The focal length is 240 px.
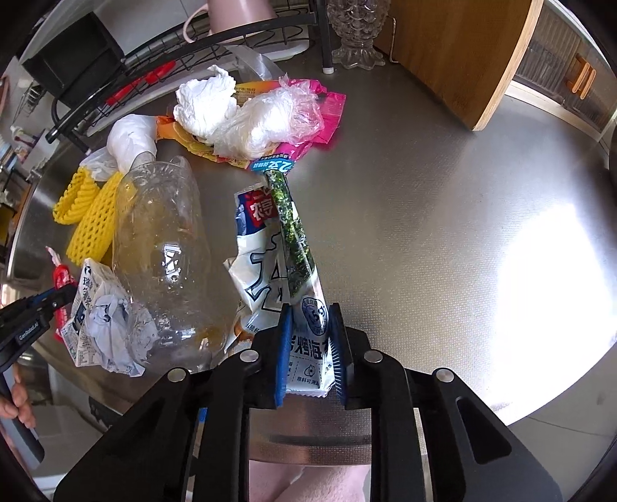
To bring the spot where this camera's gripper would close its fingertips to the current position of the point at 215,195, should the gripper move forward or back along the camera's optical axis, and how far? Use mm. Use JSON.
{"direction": "forward", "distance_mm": 36}

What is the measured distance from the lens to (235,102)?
6.40 inches

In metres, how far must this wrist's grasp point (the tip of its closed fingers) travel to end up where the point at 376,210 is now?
0.079

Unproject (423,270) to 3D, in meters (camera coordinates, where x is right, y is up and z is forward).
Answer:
(0.069, -0.010, 0.131)

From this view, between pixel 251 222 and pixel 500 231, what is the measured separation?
168mm

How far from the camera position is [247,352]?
7.6 cm

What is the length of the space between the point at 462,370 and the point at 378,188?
130 millimetres

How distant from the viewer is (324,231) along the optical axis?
0.479 feet

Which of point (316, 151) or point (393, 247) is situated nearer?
point (393, 247)

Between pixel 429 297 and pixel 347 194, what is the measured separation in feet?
0.276

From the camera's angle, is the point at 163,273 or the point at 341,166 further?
the point at 341,166

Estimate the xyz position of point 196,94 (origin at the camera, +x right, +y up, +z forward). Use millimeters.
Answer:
(-88, 126, 141)

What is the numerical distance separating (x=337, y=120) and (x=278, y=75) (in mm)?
84

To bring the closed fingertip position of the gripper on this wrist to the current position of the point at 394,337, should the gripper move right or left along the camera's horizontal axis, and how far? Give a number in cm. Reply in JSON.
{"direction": "right", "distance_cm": 4.7}

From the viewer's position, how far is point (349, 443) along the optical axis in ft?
0.336

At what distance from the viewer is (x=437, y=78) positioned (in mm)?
158

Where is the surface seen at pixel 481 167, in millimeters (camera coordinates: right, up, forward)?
(145, 72, 149)

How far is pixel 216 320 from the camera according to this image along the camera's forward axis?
13.6cm

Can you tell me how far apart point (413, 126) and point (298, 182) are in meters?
0.114

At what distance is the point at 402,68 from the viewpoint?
200 millimetres

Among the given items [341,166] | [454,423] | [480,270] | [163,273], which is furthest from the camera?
[341,166]

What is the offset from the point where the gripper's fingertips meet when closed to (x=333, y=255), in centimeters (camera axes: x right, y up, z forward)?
(1.4, 3.5, 1.1)

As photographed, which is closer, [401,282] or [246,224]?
[246,224]

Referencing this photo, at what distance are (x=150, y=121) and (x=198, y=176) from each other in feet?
0.335

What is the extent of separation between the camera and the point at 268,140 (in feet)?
0.488

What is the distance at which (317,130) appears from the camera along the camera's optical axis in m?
0.159

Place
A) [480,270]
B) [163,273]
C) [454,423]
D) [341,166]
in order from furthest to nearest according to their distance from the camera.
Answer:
[341,166]
[480,270]
[163,273]
[454,423]
